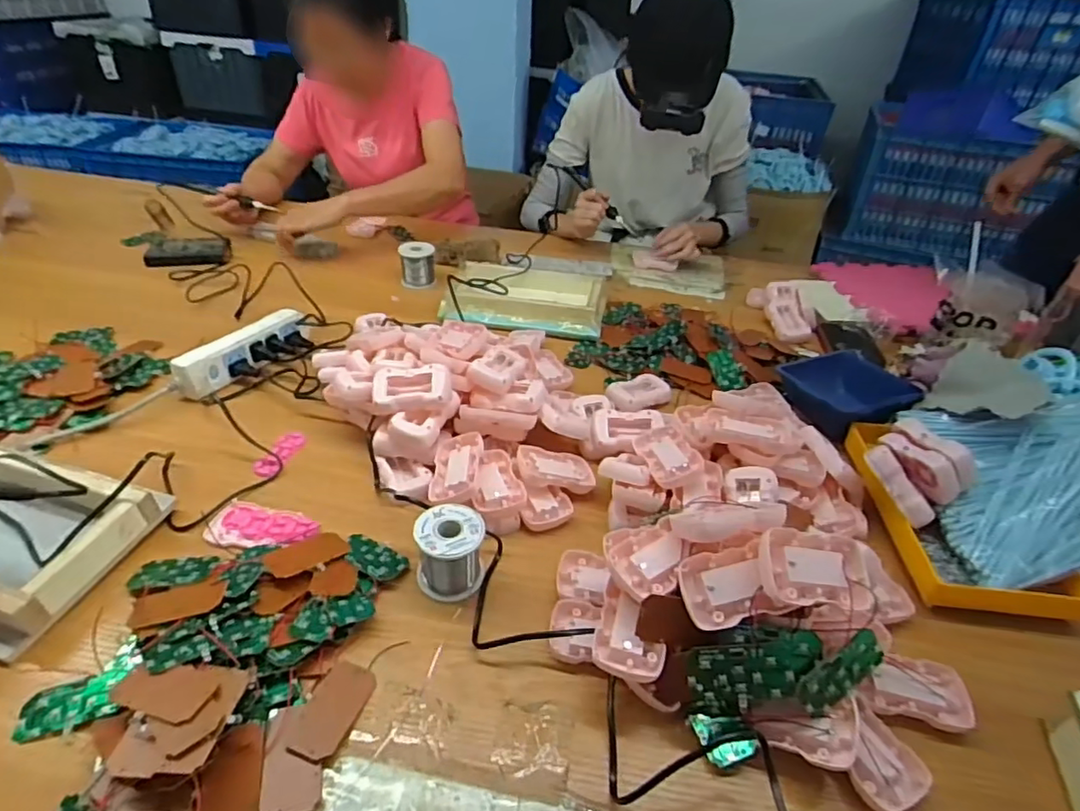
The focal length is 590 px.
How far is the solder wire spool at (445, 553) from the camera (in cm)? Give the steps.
Edge pixels: (449, 504), (449, 602)
Real size ≈ 9.1 cm
Size in the image = 602 − 504 = 98 px
Depth = focal length × real size ÷ size in the image = 590 × 9.1 ÷ 98 = 54.8 cm
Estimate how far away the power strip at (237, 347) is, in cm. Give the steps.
Edge pixels: (171, 380), (303, 317)
Real size ≈ 20.0 cm
Size in the image = √((303 − 171)² + (380 − 317)²) = 146 px
Depth = focal length × real size ÷ size in the image = 590 × 20.0 ÷ 146 = 80.8 cm
